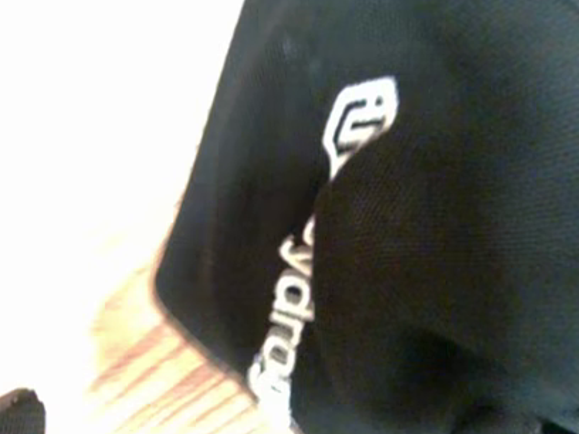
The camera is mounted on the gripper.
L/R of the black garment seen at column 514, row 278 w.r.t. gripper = right
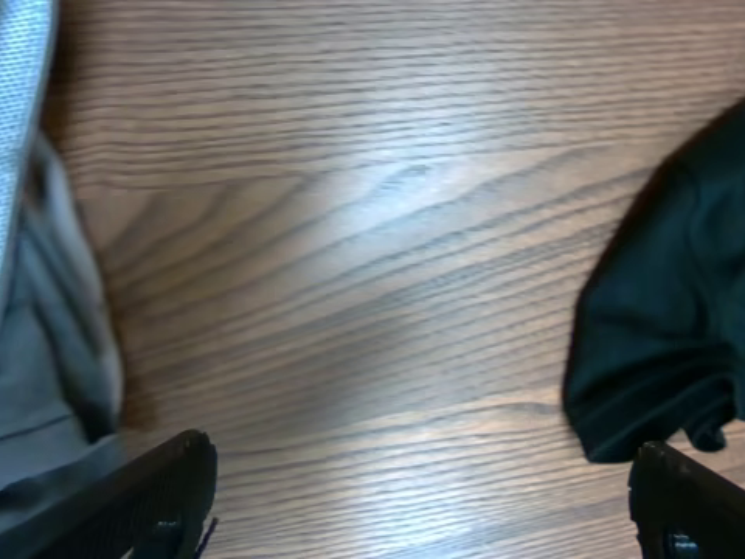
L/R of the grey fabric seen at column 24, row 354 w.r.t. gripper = left
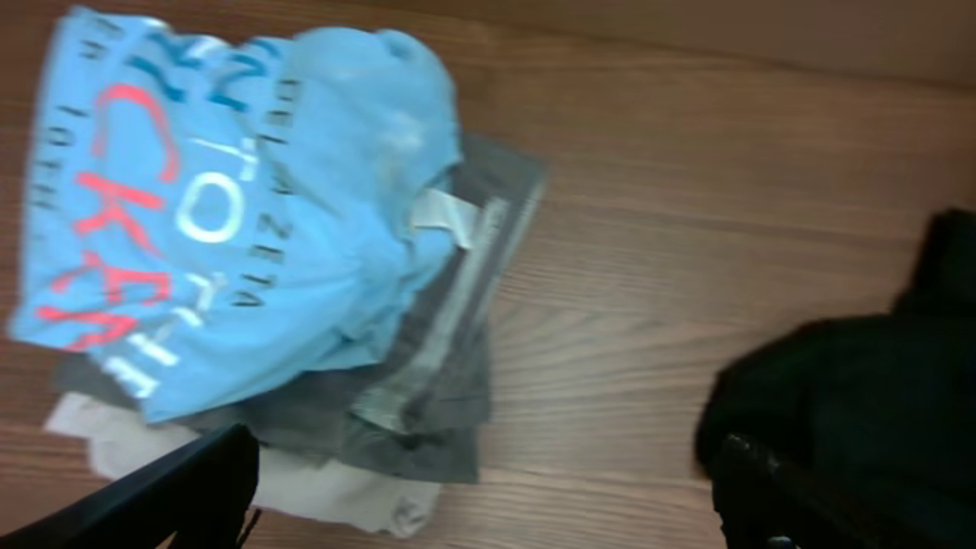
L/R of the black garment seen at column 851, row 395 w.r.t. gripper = right
